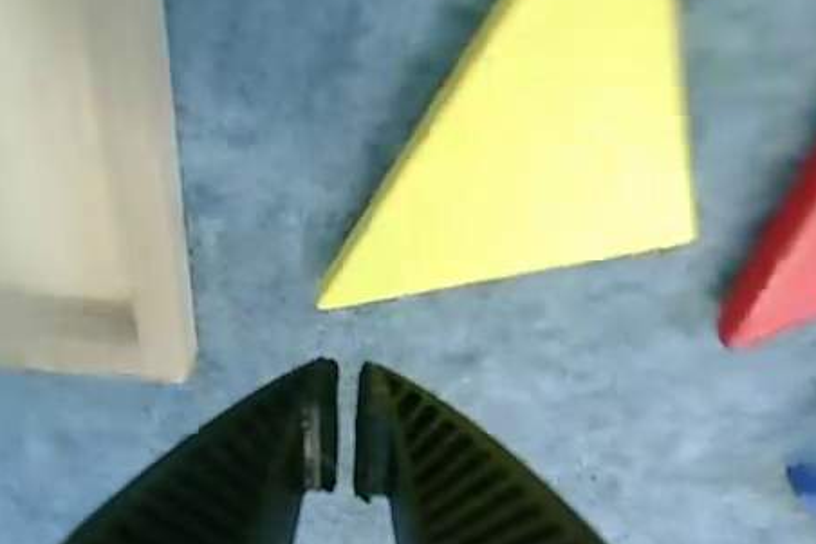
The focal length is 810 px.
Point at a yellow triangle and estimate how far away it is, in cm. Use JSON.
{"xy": [546, 159], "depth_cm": 13.1}
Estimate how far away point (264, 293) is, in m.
0.16
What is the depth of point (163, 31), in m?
0.13
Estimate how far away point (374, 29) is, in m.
0.13
